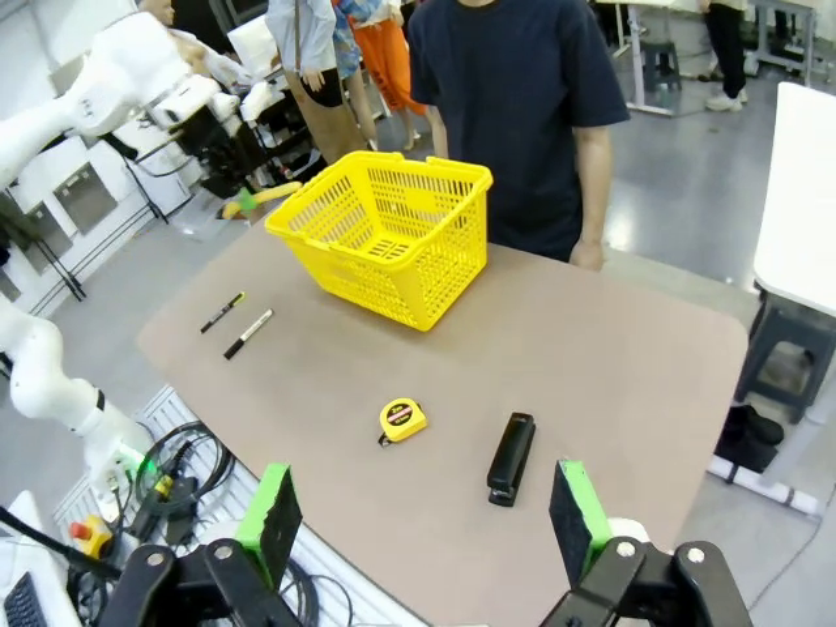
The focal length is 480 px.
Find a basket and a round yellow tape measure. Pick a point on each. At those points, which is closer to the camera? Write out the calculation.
Basket: at (387, 229), depth ≈ 99.1 cm
Round yellow tape measure: at (401, 417), depth ≈ 67.1 cm
Compare the depths: 67.1 < 99.1
Closer: round yellow tape measure
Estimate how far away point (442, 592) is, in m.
0.50
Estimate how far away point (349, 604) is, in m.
0.65
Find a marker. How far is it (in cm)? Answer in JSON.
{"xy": [237, 346], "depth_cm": 89.9}
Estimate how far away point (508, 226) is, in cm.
99.2
